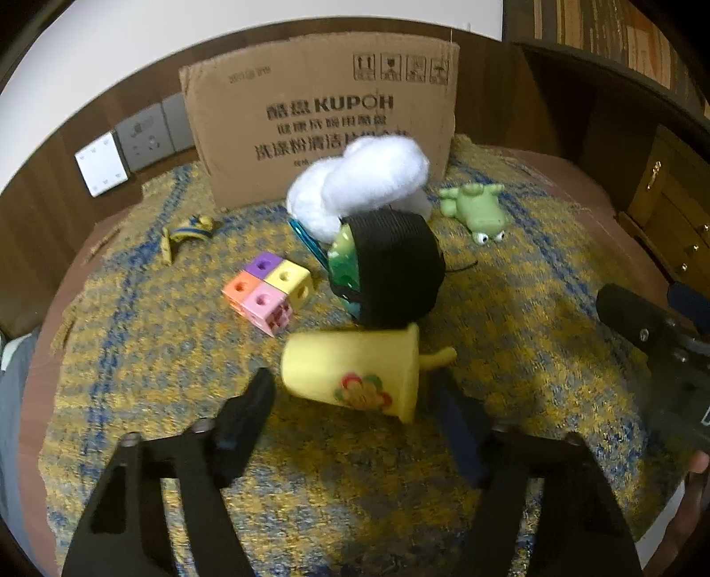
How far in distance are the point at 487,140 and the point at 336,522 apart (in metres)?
0.54

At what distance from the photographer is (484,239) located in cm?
18.9

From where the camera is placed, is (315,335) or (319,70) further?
(319,70)

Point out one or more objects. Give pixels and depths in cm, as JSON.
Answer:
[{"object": "green frog toy", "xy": [475, 209], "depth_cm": 18.1}, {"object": "white plush toy", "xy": [359, 177], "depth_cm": 11.3}, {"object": "yellow cup", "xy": [355, 368], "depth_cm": 10.0}, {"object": "yellow-and-blue rug", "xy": [132, 378], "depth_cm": 13.0}, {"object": "cardboard box", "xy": [319, 111], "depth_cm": 18.0}]

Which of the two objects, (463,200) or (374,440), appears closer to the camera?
(374,440)

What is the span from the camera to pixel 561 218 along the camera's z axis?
0.713ft

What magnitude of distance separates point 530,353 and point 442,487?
0.293 ft

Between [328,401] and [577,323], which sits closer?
[328,401]

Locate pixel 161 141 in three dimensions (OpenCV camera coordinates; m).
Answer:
(-0.269, -0.225, 0.266)

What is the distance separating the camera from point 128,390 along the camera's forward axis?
12.4 cm

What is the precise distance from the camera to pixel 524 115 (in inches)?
13.41

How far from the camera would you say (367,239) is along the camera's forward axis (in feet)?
0.37

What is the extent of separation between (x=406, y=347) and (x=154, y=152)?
421 mm

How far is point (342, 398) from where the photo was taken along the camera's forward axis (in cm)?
10.1

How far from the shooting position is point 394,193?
0.371 feet

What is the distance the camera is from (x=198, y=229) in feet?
0.64

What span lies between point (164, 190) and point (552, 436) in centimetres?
48.7

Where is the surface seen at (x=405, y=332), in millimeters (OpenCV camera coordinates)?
(21, 12, 105)
